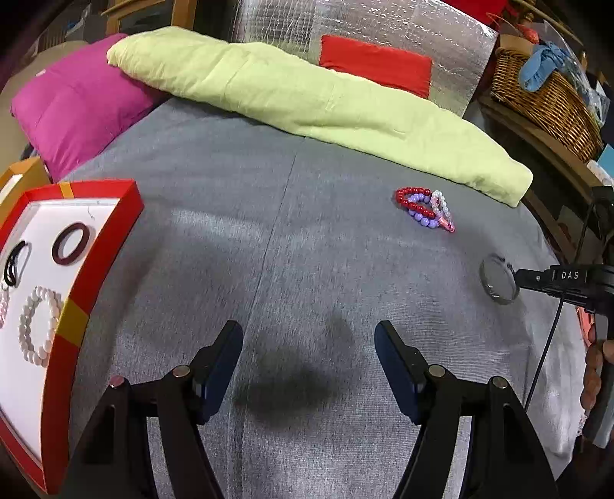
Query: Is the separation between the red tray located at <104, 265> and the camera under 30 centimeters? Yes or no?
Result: Yes
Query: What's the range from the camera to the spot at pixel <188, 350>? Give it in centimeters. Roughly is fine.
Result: In camera coordinates, the spot at pixel <188, 350> has a depth of 12 centimeters.
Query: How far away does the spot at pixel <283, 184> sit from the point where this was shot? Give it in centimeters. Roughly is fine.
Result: The distance from the camera to the spot at pixel <283, 184> is 24 centimeters.
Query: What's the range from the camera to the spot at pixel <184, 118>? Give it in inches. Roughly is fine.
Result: In this image, the depth of the spot at pixel <184, 118> is roughly 12 inches.
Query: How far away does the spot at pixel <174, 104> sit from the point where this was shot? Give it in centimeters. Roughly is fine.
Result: Relative to the camera, the spot at pixel <174, 104> sits at a depth of 30 centimeters.
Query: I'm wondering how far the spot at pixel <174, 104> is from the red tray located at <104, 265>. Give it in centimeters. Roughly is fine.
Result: The Euclidean distance from the red tray located at <104, 265> to the spot at pixel <174, 104> measures 34 centimeters.
